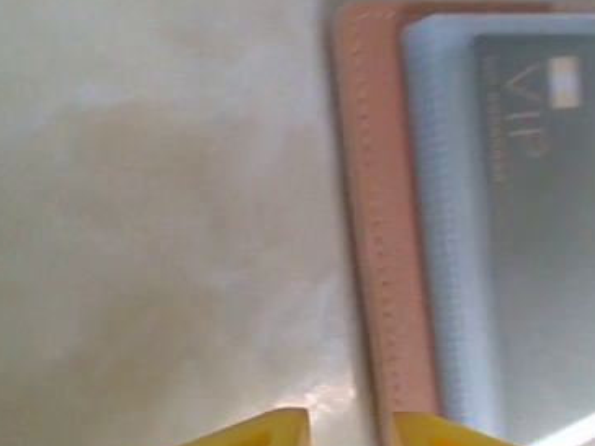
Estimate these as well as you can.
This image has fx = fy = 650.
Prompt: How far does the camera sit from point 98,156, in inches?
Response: 4.2

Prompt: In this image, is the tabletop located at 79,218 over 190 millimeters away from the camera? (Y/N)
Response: N

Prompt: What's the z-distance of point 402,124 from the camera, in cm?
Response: 12.8

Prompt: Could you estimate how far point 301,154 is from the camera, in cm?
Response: 12.1

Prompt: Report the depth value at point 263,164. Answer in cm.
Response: 11.8

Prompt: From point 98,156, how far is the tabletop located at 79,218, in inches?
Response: 0.4

